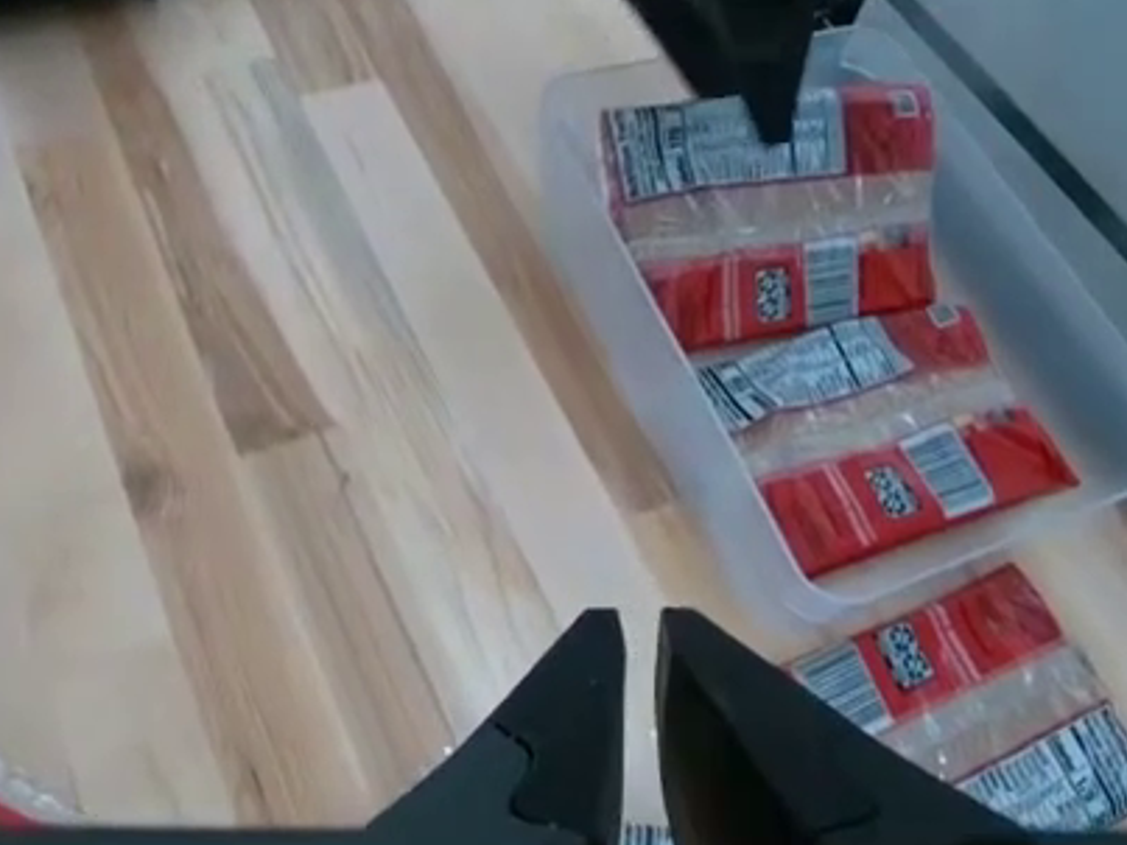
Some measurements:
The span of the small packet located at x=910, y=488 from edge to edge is 4.1 cm.
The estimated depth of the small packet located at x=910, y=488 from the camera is 36.2 cm.
